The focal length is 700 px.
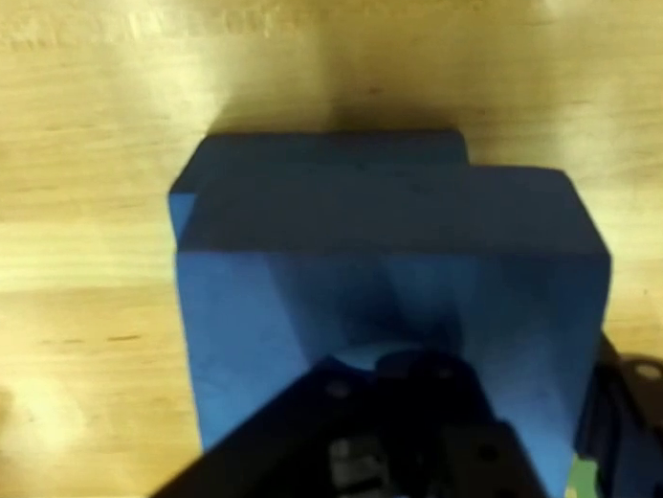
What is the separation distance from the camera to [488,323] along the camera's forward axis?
0.425 feet

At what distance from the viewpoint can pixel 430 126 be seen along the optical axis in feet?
0.63

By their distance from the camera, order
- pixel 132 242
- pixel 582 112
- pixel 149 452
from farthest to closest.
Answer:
pixel 149 452
pixel 132 242
pixel 582 112

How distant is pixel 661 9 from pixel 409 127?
0.07m

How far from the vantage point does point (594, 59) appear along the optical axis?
17.9 cm

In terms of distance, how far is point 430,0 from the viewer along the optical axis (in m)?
0.17

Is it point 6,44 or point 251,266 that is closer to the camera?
point 251,266

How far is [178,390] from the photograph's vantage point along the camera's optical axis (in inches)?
10.06

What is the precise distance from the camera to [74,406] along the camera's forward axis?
0.872ft

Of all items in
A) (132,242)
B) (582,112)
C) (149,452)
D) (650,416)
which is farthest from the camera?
(149,452)

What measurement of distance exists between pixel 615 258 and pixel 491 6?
0.09 meters

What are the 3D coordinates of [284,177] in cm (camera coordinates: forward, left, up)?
(15.1, 1.0, 1.5)

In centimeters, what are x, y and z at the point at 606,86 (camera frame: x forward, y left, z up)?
(18.2, -7.3, 4.3)

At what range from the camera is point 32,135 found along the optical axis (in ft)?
0.68

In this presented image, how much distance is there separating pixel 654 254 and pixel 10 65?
7.52 inches

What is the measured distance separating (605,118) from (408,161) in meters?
0.06

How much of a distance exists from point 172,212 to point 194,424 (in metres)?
0.12

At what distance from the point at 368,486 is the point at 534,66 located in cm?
11.8

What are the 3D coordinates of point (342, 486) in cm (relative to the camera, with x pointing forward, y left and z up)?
(11.7, -0.2, -4.0)

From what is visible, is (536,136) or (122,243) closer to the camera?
(536,136)

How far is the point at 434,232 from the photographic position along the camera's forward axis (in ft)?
0.43

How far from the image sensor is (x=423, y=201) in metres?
0.14

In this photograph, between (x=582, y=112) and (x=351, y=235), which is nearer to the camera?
(x=351, y=235)
